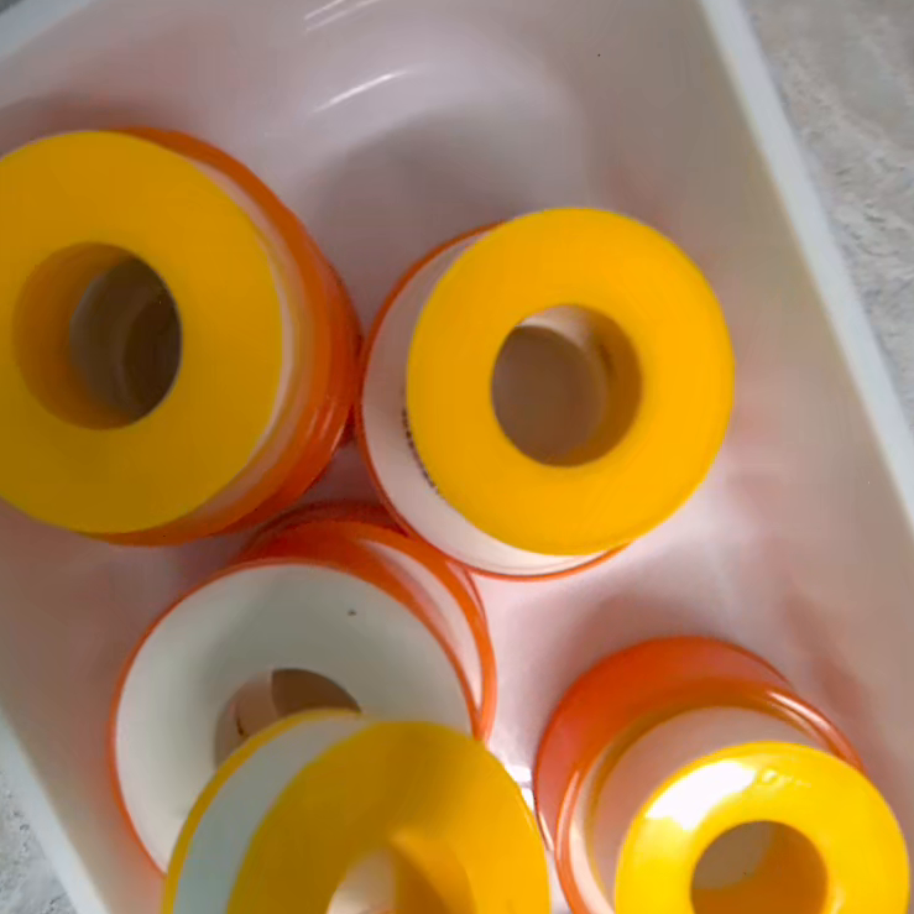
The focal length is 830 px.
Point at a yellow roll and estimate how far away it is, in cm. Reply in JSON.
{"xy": [588, 265], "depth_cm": 14.8}
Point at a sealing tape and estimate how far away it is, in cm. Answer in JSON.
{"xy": [167, 470], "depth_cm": 13.5}
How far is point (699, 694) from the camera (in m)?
0.183
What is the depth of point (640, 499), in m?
0.152
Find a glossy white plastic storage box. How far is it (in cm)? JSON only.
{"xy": [439, 17], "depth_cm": 18.1}
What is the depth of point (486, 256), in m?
0.150
